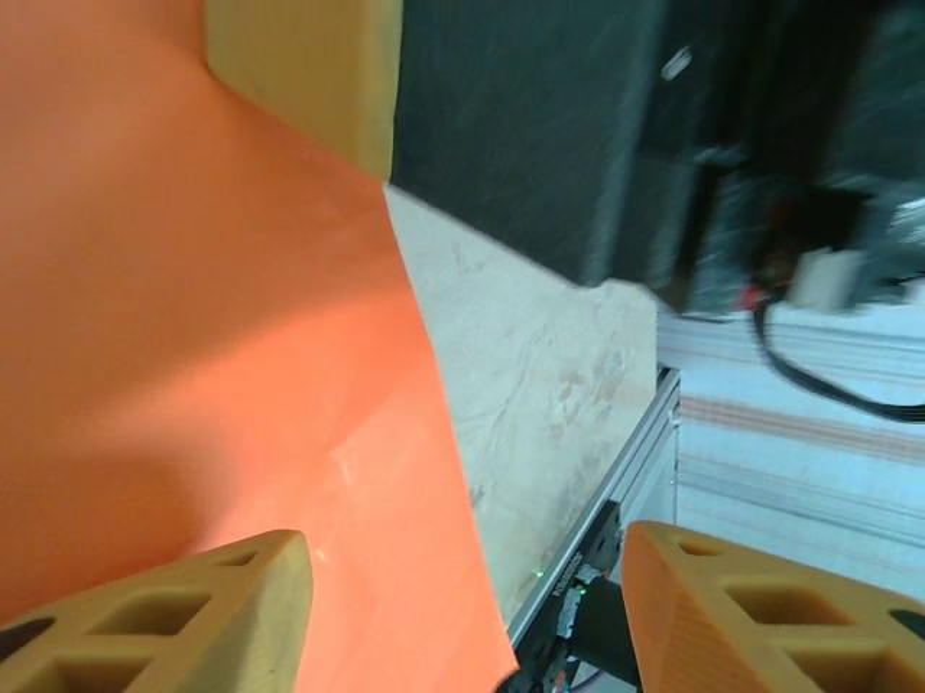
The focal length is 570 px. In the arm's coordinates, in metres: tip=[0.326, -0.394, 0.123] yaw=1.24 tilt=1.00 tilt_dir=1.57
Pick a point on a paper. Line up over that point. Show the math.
Paper: at (220, 378)
Spot straight below the gripper: (290, 485)
Offset right in the image ≈ -0.013 m
Offset up in the image ≈ 0.025 m
Image right, in the arm's axes = (cos(yaw), sin(yaw)) = (cos(1.24), sin(1.24)) = (0.325, 0.946)
Image up, in the arm's axes = (-sin(yaw), cos(yaw)) = (-0.946, 0.325)
Move = offset right × image right + offset up × image up = -0.013 × (0.325, 0.946) + 0.025 × (-0.946, 0.325) = (-0.028, -0.004) m
Target = tip + move = (0.326, -0.394) + (-0.028, -0.004) = (0.298, -0.398) m
Distance to move = √((-0.028)² + (-0.004)²) = 0.028 m
Already lined up (within 0.02 m)? 0.028 ≥ 0.02, so no
